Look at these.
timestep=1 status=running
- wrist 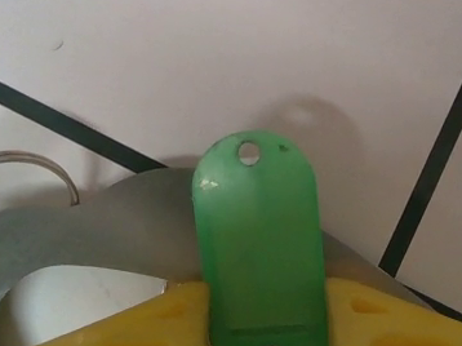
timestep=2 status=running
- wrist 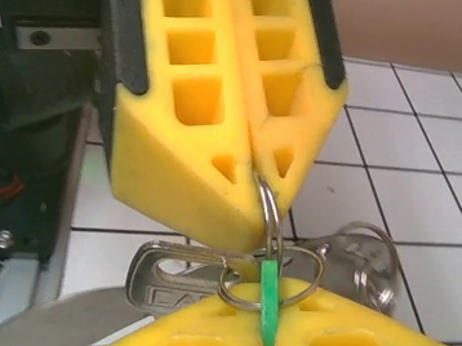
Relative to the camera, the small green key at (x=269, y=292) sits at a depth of 8.0 centimetres.
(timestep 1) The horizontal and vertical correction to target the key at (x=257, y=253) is 0.2 centimetres left and 1.4 centimetres up.
